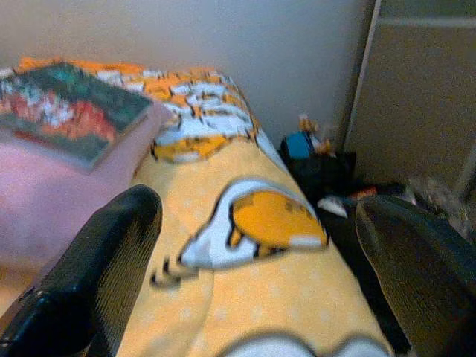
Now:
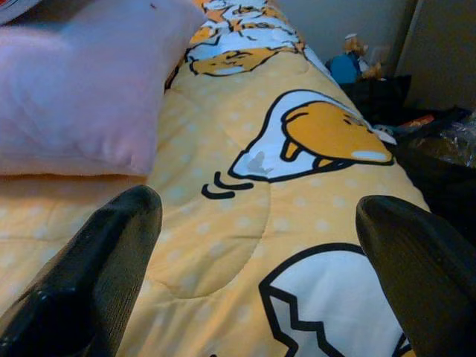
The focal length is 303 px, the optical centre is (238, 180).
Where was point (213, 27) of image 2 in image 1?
[176, 112]
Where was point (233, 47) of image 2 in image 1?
[193, 134]
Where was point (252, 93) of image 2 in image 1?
[205, 180]
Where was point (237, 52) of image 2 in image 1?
[196, 138]
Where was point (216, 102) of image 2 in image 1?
[172, 188]
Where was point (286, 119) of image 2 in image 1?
[233, 207]
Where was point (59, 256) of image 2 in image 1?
on the gripper
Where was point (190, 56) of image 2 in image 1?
[152, 140]
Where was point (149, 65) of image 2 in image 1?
[109, 162]
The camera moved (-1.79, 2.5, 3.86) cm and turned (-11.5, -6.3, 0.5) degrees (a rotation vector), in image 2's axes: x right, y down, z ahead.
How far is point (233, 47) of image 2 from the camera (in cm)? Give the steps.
In image 1: (193, 134)
Lens distortion: small
Corrected for the turn = (193, 134) rotated by (11.5, 6.3, -0.5) degrees = (225, 70)
Parallax in y = 70 - 47 = 23 px
Pixels from centre = 70 - 180 = -110 px
Depth = (focal length × move down - pixels from centre × move ahead) / parallax = (303 × 2.5 - (-110) × 3.86) / 23 = (757.5 - (-424.6)) / 23 = 1182.1 / 23 = 51.4 cm
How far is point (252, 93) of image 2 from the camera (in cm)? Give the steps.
In image 1: (205, 180)
Lens distortion: small
Corrected for the turn = (205, 180) rotated by (11.5, 6.3, -0.5) degrees = (238, 119)
Parallax in y = 119 - 93 = 26 px
Pixels from centre = 119 - 180 = -61 px
Depth = (focal length × move down - pixels from centre × move ahead) / parallax = (303 × 2.5 - (-61) × 3.86) / 26 = (757.5 - (-235.46)) / 26 = 992.96 / 26 = 38.2 cm
